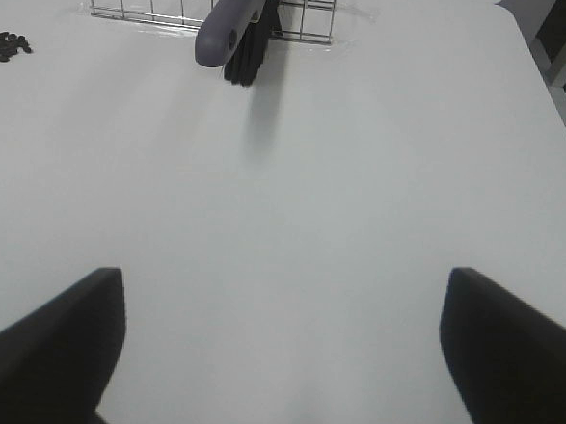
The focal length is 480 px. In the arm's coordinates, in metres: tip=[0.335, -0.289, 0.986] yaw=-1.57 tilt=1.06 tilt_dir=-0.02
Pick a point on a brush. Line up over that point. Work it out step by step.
Brush: pixel (241, 21)
Spot straight below the gripper: below the picture
Error right in the picture ≈ -0.025 m
Error up in the picture ≈ 0.297 m
Picture right, in the arm's axes = (cos(yaw), sin(yaw)) = (cos(-1.57), sin(-1.57)) = (0.001, -1.000)
Picture up, in the arm's axes = (-sin(yaw), cos(yaw)) = (1.000, 0.001)
Move = error right × picture right + error up × picture up = -0.025 × (0.001, -1.000) + 0.297 × (1.000, 0.001) = (0.297, 0.025) m
Target = tip + move = (0.335, -0.289) + (0.297, 0.025) = (0.632, -0.264) m
Length of the move = √(0.297² + 0.025²) = 0.298 m
Lined up before moving (within 0.02 m)? 0.298 ≥ 0.02, so no
